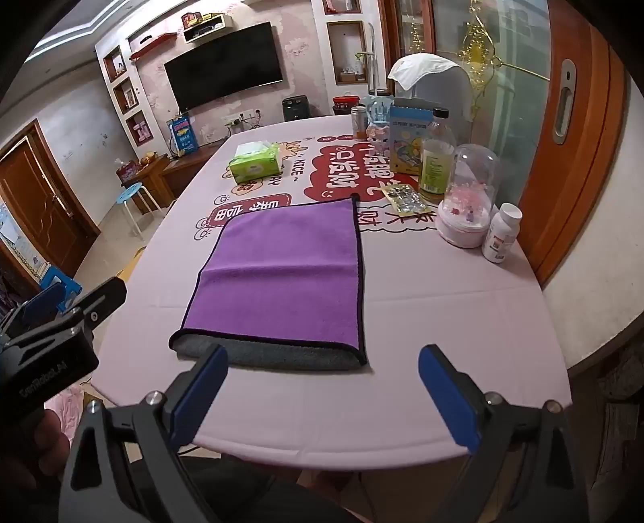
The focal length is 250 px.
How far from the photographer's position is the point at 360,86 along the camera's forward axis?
164.2 centimetres

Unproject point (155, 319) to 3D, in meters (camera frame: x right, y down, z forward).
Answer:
(-0.322, 0.081, 0.389)

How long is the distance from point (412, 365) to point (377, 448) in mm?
115

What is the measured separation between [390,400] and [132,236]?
2.799m

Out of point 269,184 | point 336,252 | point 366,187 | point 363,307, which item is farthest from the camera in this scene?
point 269,184

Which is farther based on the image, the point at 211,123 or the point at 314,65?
the point at 211,123

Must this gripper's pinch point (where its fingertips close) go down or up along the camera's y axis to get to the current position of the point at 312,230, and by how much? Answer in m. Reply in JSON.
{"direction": "up", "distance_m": 0.124}

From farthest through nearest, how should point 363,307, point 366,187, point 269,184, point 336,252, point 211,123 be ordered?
point 211,123, point 269,184, point 366,187, point 336,252, point 363,307

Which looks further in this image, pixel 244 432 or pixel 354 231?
pixel 354 231

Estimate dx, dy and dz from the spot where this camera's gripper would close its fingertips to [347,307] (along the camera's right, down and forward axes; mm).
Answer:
(33, 8, 222)

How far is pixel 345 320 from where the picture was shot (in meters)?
0.340

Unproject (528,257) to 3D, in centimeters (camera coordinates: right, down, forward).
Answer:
(40.0, -3.9, 35.6)

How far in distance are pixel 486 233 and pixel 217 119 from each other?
2.587 metres

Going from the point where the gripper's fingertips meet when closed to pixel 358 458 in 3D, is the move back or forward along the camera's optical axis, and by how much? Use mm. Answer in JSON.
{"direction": "forward", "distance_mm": 98}

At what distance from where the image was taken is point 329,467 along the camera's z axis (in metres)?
0.225

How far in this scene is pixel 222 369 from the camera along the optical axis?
105 mm

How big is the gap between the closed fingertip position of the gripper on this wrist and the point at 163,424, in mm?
91

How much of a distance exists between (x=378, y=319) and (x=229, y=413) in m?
0.247

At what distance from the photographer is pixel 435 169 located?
16.31 inches

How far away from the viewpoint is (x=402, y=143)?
49.3 cm

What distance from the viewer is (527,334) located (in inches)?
10.84

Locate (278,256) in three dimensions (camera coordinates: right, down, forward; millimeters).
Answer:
(-79, -36, 429)

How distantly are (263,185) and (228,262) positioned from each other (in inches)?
10.95

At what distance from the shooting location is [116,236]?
2120mm

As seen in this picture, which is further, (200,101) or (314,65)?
(200,101)

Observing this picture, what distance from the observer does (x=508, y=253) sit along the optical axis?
1.217 ft

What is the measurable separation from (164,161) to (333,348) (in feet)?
9.180
